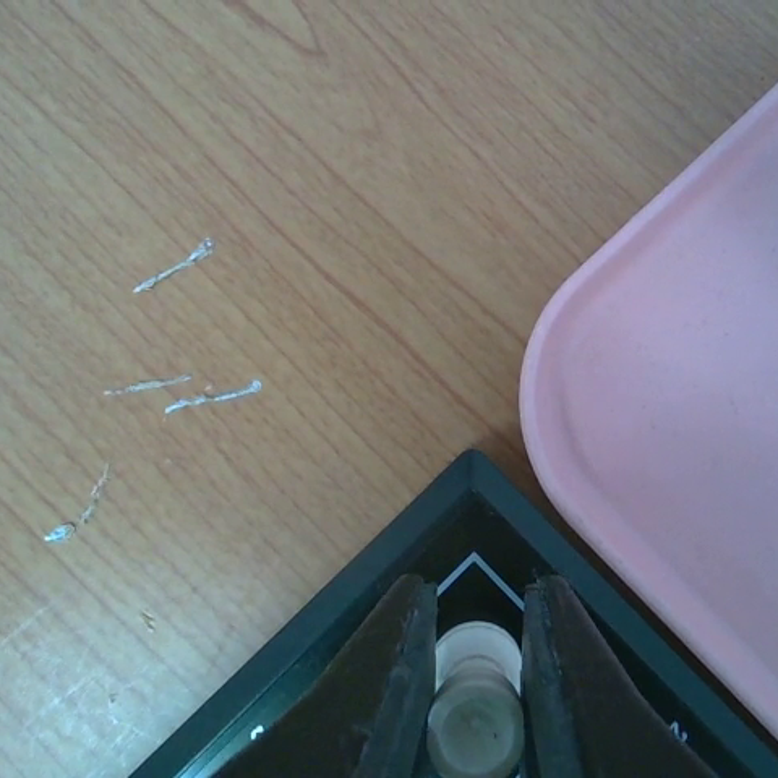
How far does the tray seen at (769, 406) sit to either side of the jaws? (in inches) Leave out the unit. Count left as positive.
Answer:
-2.4
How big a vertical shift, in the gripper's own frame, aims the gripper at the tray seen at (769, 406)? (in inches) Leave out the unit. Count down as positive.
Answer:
-0.4
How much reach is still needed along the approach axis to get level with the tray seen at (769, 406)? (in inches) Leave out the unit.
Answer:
2.0
